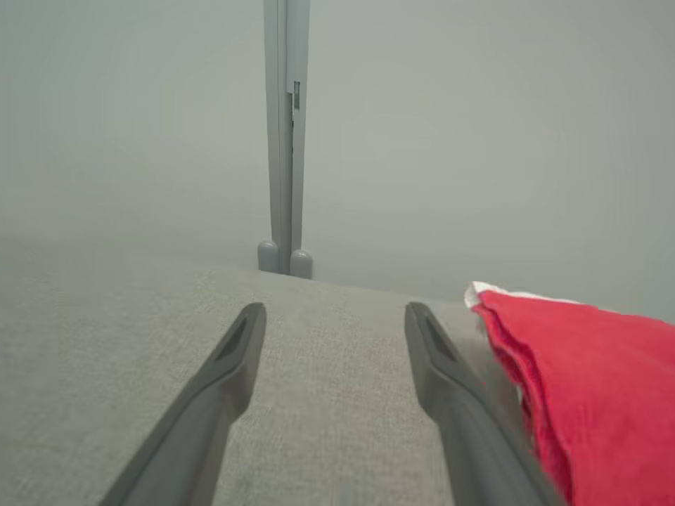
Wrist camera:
The distance from the camera to the red folded garment at pixel [624, 393] comes out to 0.145 m.
The segment joining the red folded garment at pixel [624, 393] and point [20, 65] has a length of 0.861 m.
From the lens, point [225, 211] is about 0.632 m away.
Between point [150, 342] and point [20, 65], the more distant from the lens is point [20, 65].
The distance from the camera to point [661, 351] comes out to 0.183 m.
The z-distance from the camera to point [235, 28] is 0.498 m.
The actual distance between point [225, 211] and point [235, 28] is close to 0.279 m.
